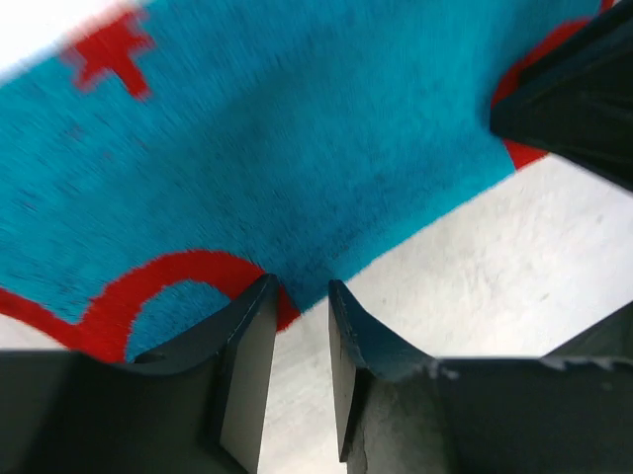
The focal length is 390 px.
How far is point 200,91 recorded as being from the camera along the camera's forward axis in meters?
0.130

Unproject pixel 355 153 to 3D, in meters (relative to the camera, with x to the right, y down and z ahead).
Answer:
(0.017, -0.036, 0.157)

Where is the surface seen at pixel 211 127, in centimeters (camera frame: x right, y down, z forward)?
(-3.6, -4.0, 13.6)

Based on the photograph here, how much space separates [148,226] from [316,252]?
0.227 ft

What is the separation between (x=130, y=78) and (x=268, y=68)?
4.5 centimetres

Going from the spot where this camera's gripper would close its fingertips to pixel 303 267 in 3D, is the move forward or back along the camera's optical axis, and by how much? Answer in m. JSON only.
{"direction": "forward", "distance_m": 0.023}

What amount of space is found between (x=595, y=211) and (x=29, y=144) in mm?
283

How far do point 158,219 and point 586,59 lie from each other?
149mm

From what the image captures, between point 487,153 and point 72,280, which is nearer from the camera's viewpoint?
point 72,280

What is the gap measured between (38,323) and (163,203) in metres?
0.065

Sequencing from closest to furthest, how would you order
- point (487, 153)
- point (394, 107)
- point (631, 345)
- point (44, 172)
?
point (44, 172) → point (394, 107) → point (487, 153) → point (631, 345)

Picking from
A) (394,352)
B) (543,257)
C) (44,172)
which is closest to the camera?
(394,352)

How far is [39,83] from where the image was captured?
116mm

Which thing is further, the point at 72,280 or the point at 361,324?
the point at 72,280

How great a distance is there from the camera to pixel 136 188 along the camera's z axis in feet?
0.449

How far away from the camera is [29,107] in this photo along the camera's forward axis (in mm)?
118

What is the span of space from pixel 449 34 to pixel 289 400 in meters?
0.188

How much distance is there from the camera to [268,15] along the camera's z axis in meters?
0.126

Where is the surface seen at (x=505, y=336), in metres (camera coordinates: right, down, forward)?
(0.125, 0.062, 0.253)

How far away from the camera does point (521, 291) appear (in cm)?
23.9

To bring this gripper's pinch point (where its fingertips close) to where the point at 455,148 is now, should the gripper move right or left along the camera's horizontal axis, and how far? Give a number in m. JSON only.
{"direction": "right", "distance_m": 0.067}

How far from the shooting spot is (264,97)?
137 millimetres

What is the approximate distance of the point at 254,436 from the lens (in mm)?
102

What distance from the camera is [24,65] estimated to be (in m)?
0.115

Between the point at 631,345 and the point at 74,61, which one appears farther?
the point at 631,345

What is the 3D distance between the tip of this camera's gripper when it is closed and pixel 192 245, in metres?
0.046

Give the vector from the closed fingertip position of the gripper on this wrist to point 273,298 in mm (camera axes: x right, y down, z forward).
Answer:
(-9, 3, -13)
